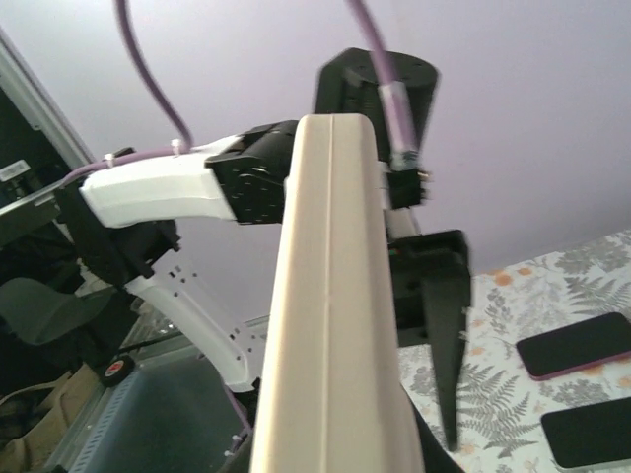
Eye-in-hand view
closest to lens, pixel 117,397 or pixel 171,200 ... pixel 117,397
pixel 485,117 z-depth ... 672 mm
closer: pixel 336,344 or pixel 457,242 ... pixel 336,344
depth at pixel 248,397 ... 530 mm
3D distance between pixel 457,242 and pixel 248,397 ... 400 mm
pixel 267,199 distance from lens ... 305 mm
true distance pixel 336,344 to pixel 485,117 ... 686 mm
